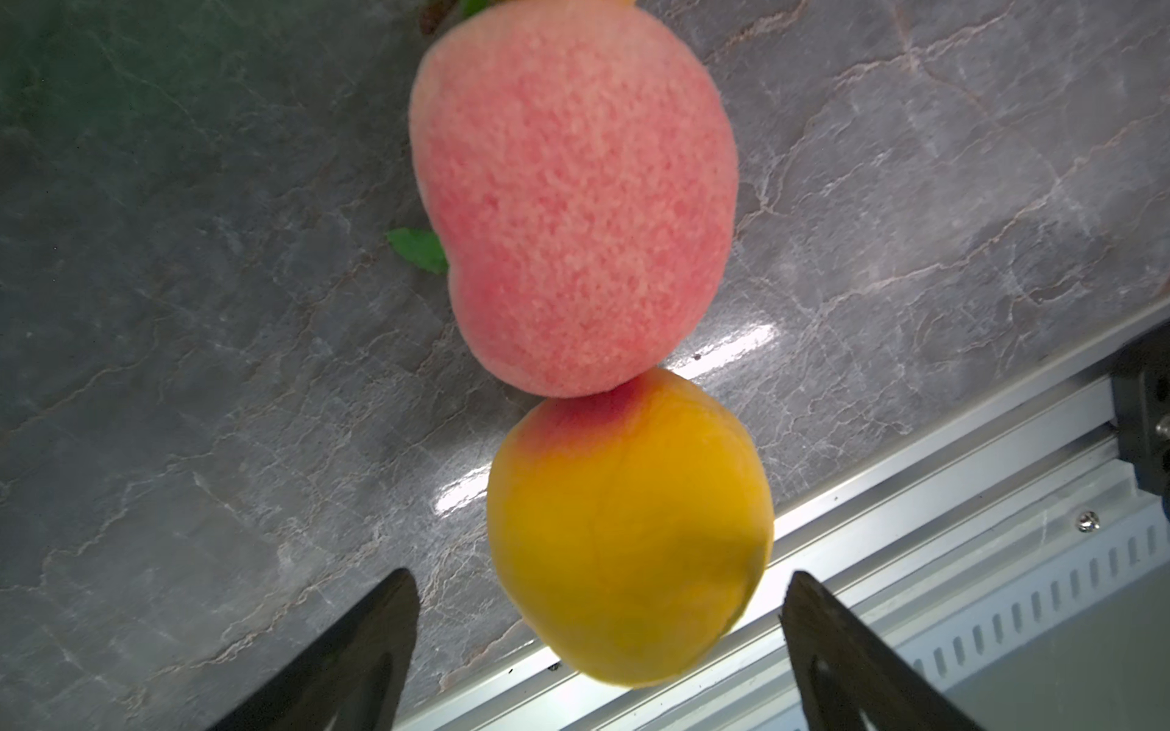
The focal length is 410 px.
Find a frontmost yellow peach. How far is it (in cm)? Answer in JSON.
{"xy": [631, 498], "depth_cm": 8.6}
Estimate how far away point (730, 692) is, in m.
0.185
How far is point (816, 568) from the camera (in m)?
0.178
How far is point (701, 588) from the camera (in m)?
0.087
